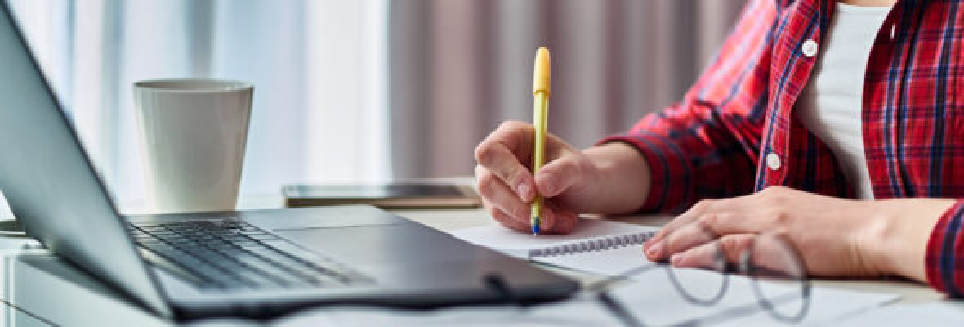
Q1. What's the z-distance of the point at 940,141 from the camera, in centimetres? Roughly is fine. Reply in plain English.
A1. The distance from the camera to the point at 940,141 is 136 cm.

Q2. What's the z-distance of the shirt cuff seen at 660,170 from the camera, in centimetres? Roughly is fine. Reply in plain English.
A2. The distance from the camera to the shirt cuff seen at 660,170 is 149 cm.

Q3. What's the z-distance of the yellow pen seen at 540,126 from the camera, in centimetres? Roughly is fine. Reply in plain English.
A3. The distance from the camera to the yellow pen seen at 540,126 is 131 cm.

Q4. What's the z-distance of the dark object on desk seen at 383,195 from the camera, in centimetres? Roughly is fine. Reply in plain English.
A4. The distance from the camera to the dark object on desk seen at 383,195 is 149 cm.

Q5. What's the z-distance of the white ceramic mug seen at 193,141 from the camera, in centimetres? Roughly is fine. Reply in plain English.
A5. The distance from the camera to the white ceramic mug seen at 193,141 is 134 cm.

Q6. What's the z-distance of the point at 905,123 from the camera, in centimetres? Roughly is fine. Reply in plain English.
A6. The distance from the camera to the point at 905,123 is 137 cm.

